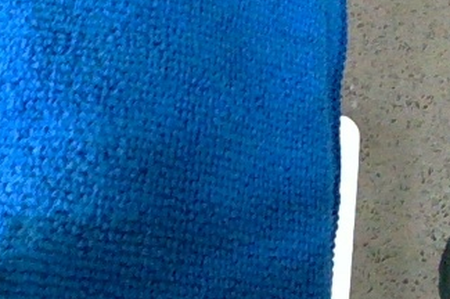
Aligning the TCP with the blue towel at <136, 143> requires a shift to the left.
